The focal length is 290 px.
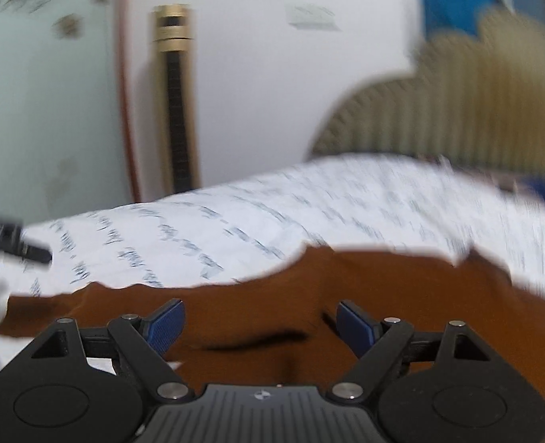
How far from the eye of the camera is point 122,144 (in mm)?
1043

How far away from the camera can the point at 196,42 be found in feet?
3.116

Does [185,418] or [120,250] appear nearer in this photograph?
[185,418]

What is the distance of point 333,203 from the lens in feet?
1.594

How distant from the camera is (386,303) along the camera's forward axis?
27.5cm

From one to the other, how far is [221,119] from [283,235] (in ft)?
2.670

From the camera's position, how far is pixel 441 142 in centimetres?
101.2

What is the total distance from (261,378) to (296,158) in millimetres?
1000

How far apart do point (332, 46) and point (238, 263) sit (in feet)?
3.132

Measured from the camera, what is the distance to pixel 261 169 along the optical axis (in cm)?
115.8

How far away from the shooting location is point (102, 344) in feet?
0.256

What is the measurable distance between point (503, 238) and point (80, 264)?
0.648 m

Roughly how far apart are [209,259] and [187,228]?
0.081 metres

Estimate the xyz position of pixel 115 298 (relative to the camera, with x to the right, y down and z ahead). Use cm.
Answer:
(-16.3, 8.0, 27.1)

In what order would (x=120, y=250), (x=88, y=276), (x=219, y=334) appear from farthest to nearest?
(x=120, y=250)
(x=88, y=276)
(x=219, y=334)

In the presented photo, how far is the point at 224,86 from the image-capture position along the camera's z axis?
3.357ft

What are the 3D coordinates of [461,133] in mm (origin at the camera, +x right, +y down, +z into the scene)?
(764, -357, 985)

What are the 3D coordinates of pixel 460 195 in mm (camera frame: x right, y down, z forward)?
(394, -58, 533)

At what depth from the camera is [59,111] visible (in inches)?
26.17

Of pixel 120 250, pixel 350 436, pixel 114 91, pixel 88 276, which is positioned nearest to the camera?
pixel 350 436

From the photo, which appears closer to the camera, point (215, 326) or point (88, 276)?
point (215, 326)

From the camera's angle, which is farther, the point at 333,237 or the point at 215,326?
the point at 333,237

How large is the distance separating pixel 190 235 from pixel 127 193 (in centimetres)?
87.3
